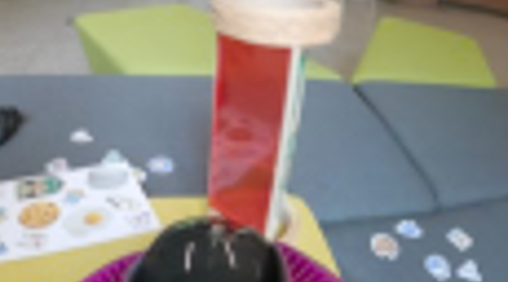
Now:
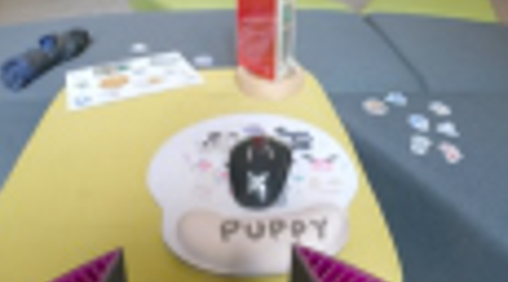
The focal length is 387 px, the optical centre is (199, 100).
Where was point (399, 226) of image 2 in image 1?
out of view
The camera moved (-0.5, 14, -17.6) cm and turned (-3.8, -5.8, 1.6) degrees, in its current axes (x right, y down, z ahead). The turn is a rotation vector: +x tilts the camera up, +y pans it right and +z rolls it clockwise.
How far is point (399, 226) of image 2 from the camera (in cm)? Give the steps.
Same point in image 1: out of view, so can't triangulate
Depth by eye ≈ 50.2 cm
